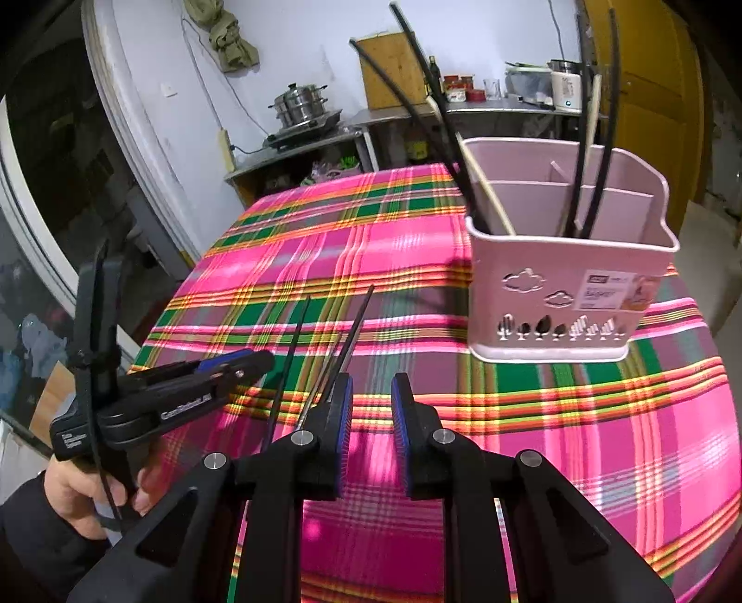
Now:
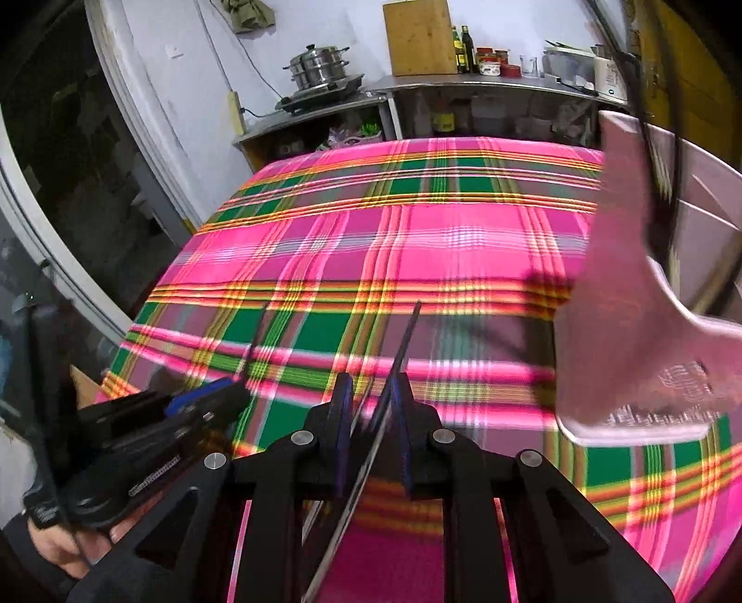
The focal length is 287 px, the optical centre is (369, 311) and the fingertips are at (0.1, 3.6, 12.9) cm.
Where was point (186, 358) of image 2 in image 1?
[206, 341]
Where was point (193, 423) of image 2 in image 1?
[225, 373]
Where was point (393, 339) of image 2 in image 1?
[353, 310]
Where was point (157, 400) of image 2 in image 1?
[187, 365]
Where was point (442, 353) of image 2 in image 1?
[386, 314]
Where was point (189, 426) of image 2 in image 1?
[222, 373]
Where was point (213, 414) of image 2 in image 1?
[242, 373]
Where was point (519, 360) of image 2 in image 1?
[440, 313]
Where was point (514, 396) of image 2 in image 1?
[436, 335]
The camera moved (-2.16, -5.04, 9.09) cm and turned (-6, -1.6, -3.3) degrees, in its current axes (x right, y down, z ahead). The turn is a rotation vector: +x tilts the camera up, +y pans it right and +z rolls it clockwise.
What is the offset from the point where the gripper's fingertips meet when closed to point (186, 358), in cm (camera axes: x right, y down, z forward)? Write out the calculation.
Match in image 1: (206, 341)
Lens distortion: too large to triangulate
Depth by eye ≈ 22.8 cm
Right of the camera ≈ -17.2 cm
Down from the camera ≈ 4.4 cm
From the fingertips = (right, down, depth) - fingertips = (-17.2, 4.4, 22.8) - (0.1, 3.6, 12.9) = (-17.3, 0.8, 9.9) cm
Is that point where the fingertips would close? no
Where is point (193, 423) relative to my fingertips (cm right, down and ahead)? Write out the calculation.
Match in image 1: (225, 373)
Lens distortion: too large to triangulate
Depth by eye ≈ 13.0 cm
Right of the camera ≈ -9.9 cm
Down from the camera ≈ 6.3 cm
From the fingertips = (right, down, depth) - fingertips = (-9.9, 6.3, 13.0) - (0.1, 3.6, 12.9) = (-10.0, 2.7, 0.1) cm
Is that point where the fingertips would close? no
